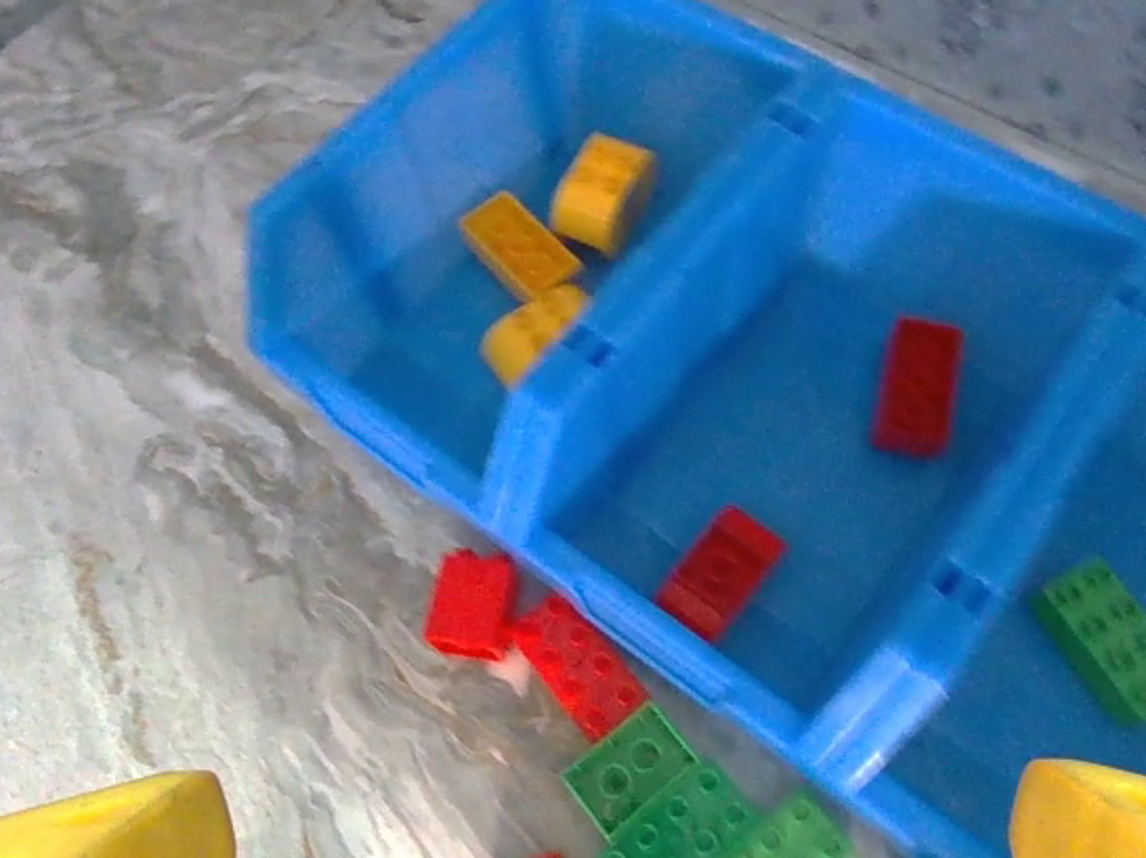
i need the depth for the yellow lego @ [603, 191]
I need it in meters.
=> about 0.415m
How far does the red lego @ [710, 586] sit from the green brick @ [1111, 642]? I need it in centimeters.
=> about 16.9cm
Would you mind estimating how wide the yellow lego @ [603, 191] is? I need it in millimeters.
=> about 44mm
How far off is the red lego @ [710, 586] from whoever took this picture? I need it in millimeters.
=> about 354mm
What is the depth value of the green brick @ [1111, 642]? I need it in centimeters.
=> about 34.1cm
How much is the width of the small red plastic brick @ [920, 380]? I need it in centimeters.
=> about 3.4cm
